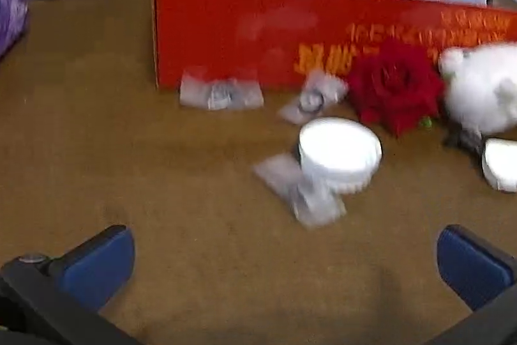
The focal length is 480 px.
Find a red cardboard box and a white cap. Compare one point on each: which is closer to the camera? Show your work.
Red cardboard box: at (219, 25), depth ≈ 27.4 cm
White cap: at (340, 155), depth ≈ 23.1 cm
Compare the depths: 23.1 < 27.4
Closer: white cap
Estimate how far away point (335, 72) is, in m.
0.307
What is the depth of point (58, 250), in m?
0.176
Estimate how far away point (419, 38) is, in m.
0.303
